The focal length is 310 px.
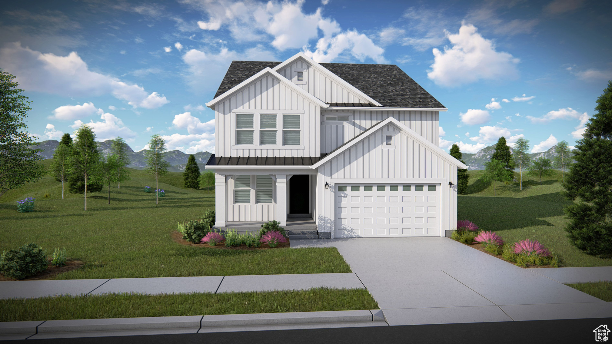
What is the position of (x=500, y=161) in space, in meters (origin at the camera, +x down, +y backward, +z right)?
(-1.45, -41.98, 26.24)

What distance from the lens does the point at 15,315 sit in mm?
5722

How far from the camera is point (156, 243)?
12072mm

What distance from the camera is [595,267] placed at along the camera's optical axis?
9058mm

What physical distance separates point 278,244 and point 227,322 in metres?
6.40

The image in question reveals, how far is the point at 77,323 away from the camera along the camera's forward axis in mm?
5429

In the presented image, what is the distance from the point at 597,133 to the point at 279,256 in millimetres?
11437

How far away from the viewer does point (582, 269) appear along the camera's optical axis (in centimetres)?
895

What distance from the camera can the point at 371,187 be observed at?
13892mm

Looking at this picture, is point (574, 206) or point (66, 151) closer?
point (574, 206)

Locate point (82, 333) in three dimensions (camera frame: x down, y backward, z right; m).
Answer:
(2.77, -5.35, -3.84)

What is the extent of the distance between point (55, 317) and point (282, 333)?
4174mm

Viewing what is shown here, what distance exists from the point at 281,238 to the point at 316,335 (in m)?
7.14

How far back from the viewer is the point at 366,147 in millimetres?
13702

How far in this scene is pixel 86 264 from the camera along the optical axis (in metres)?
9.28

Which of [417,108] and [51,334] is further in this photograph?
[417,108]

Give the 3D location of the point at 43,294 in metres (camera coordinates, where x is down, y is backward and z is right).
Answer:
(2.69, -6.81, -5.76)

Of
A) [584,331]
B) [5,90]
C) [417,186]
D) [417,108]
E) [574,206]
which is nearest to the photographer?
[584,331]

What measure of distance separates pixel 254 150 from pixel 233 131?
4.27ft

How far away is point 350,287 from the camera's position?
7.22 m

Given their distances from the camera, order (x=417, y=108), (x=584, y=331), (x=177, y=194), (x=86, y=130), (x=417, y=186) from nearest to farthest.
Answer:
(x=584, y=331) → (x=417, y=186) → (x=417, y=108) → (x=86, y=130) → (x=177, y=194)

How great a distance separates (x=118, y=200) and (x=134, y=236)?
2403 cm

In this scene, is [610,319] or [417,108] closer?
[610,319]
